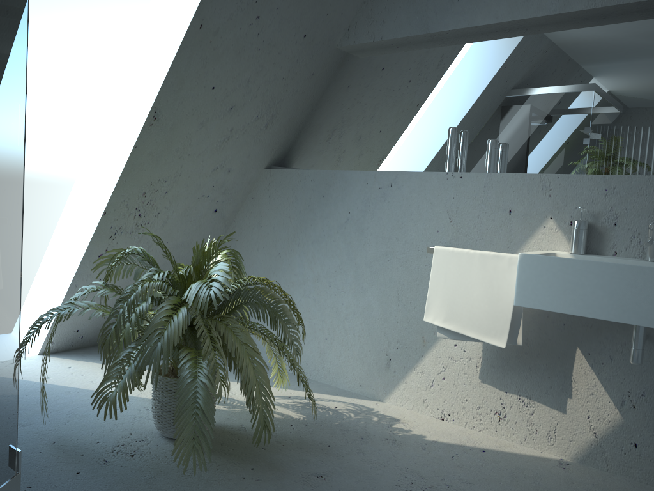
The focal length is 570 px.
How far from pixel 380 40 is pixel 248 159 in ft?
3.36

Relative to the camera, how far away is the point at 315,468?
221 centimetres

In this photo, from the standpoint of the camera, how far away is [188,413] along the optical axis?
6.19 ft

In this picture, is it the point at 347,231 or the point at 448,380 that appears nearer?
the point at 448,380

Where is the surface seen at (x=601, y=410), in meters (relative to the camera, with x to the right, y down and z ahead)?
(1.14, 0.68, 2.36)

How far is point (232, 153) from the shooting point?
3.27 meters

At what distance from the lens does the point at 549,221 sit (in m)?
2.48

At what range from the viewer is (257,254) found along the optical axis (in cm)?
360

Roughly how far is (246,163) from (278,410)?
1460mm

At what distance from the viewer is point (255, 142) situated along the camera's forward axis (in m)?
3.33

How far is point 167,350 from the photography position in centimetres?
203

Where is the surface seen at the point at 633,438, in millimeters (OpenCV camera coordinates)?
(1239, 780, 2286)

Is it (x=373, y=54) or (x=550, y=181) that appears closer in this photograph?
(x=550, y=181)

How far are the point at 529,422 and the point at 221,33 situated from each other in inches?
89.6

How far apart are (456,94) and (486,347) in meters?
1.26

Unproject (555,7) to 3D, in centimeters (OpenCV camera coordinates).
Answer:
(99, -103, 245)

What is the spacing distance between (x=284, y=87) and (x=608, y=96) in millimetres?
1635

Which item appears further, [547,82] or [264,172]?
[264,172]

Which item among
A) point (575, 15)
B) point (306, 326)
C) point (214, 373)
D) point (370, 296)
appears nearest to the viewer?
point (214, 373)

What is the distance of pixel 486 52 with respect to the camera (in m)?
2.77

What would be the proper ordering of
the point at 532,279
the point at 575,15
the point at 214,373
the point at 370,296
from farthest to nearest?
the point at 370,296 > the point at 575,15 > the point at 532,279 > the point at 214,373

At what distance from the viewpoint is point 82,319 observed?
3.48 m

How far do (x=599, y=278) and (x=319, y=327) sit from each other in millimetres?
1686
